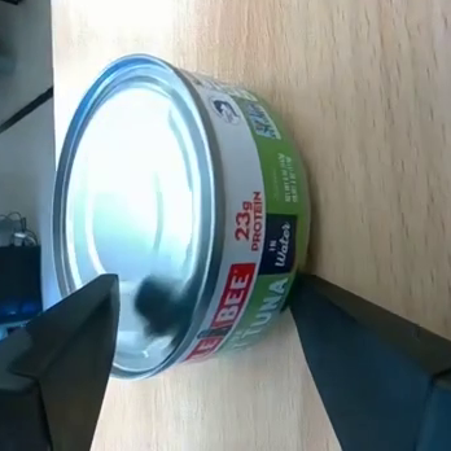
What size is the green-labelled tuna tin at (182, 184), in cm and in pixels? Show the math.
Actual span ≈ 6.7 cm
Edges: (182, 69), (182, 362)
Span in the image = 362 - 69 = 293 px
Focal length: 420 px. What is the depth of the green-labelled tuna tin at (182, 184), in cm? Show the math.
Depth = focal length × actual span / span in the image = 420 × 6.7 / 293 = 9.6 cm
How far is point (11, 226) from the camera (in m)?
2.891
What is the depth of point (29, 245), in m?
2.794
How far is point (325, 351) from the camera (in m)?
0.089
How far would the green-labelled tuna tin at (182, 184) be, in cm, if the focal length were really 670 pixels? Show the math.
Depth = focal length × actual span / span in the image = 670 × 6.7 / 293 = 15.3 cm
